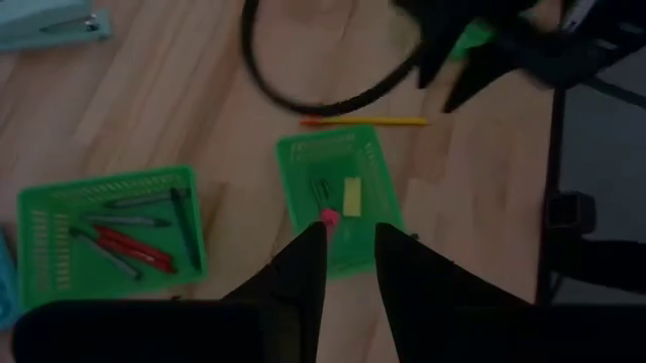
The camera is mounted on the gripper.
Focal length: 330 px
the spot at pixel (130,261) depth value:
343 millimetres.
the spot at pixel (521,120) depth value:
476 millimetres.
the spot at pixel (198,96) depth value:
402 millimetres.
the spot at pixel (297,192) depth value:
391 millimetres.
